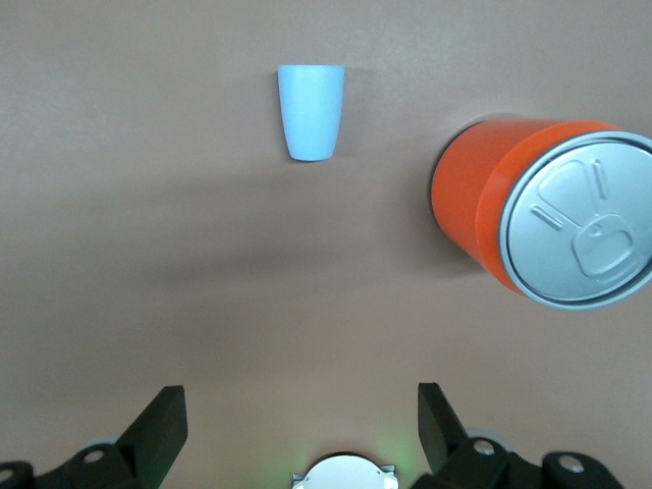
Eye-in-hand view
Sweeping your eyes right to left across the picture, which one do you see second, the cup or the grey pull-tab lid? the cup
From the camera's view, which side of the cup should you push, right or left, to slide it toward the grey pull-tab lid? left
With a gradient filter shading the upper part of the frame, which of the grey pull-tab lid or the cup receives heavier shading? the cup
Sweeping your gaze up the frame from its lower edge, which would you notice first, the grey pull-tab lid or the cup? the grey pull-tab lid
